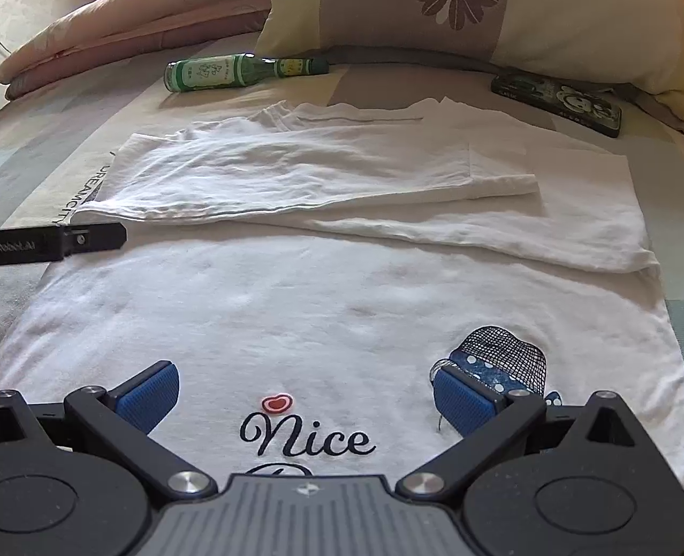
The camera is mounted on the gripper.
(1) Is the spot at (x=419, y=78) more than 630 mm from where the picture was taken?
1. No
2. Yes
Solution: 1
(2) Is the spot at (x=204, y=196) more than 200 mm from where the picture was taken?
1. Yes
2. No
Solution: 1
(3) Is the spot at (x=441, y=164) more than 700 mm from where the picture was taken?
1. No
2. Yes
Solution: 1
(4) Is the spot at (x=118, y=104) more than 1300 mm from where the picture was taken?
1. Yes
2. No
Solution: 2
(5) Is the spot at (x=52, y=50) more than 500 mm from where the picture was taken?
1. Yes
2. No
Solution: 1
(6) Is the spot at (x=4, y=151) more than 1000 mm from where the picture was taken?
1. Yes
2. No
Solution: 2
